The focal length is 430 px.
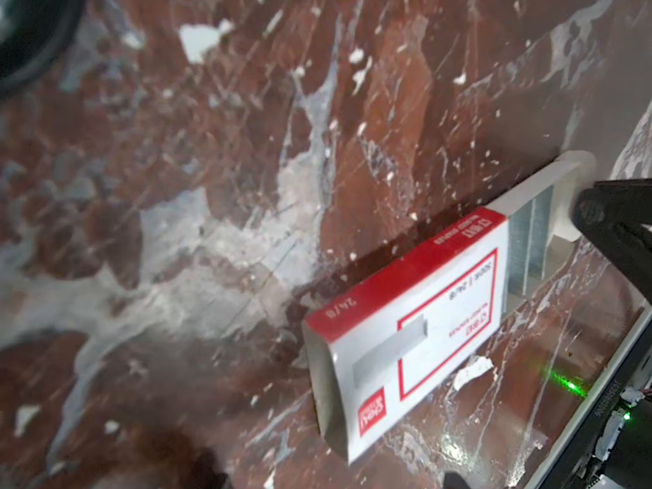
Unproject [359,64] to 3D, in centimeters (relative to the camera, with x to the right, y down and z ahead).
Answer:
(0.7, -3.4, 8.7)

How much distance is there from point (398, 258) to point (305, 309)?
28 millimetres

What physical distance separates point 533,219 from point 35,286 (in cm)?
13.4

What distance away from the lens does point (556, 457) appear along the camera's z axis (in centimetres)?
28.5

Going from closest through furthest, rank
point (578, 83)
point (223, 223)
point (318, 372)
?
point (223, 223), point (318, 372), point (578, 83)

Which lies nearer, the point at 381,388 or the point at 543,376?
the point at 381,388

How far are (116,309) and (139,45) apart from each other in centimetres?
3.8

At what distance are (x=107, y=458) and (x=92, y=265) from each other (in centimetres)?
3.5

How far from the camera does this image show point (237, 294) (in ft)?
0.280

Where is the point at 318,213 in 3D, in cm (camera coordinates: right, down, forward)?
(-0.1, -0.6, 9.2)

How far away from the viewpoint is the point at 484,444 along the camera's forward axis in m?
0.197

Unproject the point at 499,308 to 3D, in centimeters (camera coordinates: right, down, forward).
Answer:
(5.6, 1.9, 13.6)

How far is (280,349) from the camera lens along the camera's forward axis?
0.319 feet

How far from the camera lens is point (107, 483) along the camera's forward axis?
80 millimetres

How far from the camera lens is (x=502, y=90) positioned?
0.121 m

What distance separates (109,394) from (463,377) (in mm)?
127

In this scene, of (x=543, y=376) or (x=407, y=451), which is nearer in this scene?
(x=407, y=451)

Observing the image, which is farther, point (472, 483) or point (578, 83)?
point (472, 483)

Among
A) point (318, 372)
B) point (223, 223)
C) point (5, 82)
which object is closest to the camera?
point (5, 82)

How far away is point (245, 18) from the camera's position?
0.070 metres

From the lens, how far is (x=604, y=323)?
263 mm

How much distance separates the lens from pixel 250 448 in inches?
3.95

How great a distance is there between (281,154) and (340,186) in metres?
0.017
